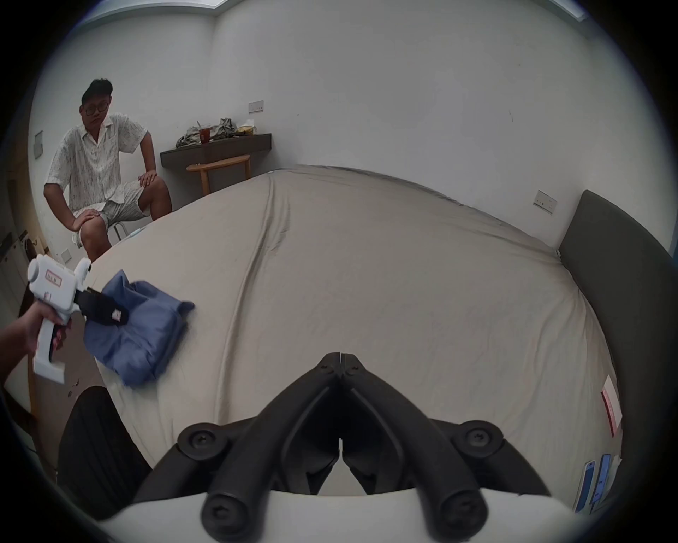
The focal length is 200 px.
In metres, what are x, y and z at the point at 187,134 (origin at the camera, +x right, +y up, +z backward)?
(-1.228, 1.115, -1.068)

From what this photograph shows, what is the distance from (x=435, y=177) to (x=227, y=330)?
50.64 inches

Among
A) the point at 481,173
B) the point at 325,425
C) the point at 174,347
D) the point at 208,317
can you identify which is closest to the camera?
the point at 325,425

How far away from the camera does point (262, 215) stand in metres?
0.645

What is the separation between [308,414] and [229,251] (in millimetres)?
512

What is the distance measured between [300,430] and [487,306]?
1.678 ft

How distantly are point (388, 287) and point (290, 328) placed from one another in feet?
0.728

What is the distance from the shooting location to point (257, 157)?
1507 millimetres

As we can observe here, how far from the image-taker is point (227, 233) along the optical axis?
1.786 ft

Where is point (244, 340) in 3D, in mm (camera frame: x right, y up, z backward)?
(-155, -113, -296)

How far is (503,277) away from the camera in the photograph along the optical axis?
0.496 m

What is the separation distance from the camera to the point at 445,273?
0.481m

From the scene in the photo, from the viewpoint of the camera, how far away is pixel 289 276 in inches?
16.76

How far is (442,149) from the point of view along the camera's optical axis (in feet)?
3.085

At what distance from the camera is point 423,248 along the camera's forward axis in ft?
1.859

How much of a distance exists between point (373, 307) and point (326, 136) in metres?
1.293

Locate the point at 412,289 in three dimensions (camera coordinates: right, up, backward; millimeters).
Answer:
(165, -38, -426)

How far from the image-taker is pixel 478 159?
2.842 feet

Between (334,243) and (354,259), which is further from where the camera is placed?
(334,243)

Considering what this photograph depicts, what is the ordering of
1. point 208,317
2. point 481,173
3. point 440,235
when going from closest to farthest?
point 208,317 → point 440,235 → point 481,173

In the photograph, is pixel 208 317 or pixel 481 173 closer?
pixel 208 317

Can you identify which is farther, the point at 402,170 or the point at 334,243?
the point at 402,170

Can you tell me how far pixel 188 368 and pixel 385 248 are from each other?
52.3 centimetres
